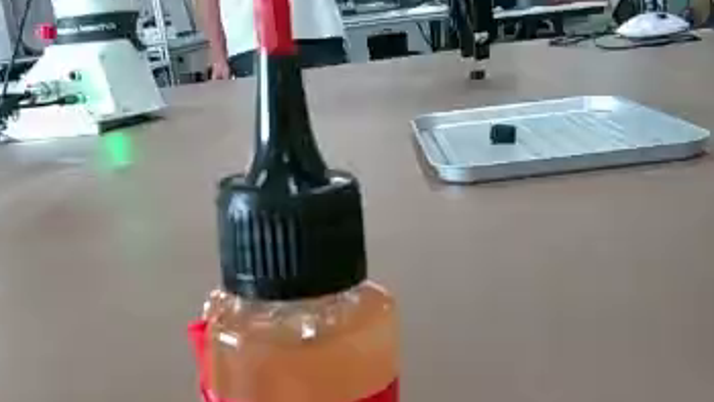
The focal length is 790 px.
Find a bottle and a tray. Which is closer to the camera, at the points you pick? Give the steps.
Bottle: pixel (296, 337), depth ~ 11.2 cm
Tray: pixel (596, 129), depth ~ 66.1 cm
Depths: 11.2 < 66.1
Closer: bottle
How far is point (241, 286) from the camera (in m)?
0.114
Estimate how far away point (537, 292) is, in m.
0.344
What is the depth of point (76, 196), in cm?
65.7
